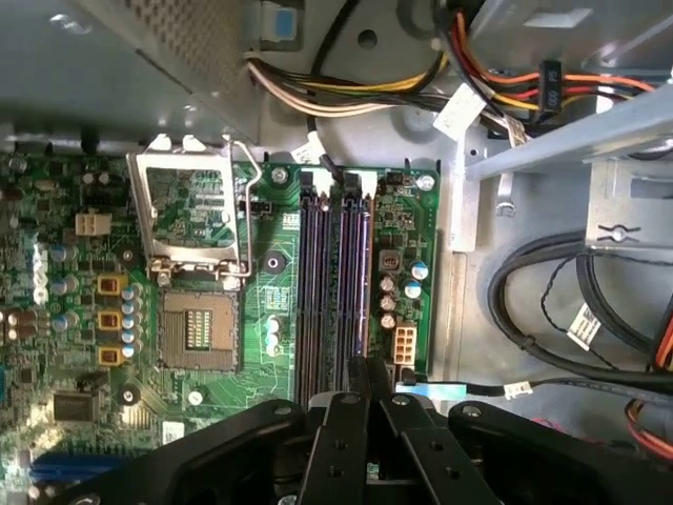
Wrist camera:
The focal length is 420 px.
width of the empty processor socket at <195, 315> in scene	0.038m
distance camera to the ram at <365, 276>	0.196m
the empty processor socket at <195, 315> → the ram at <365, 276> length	0.091m
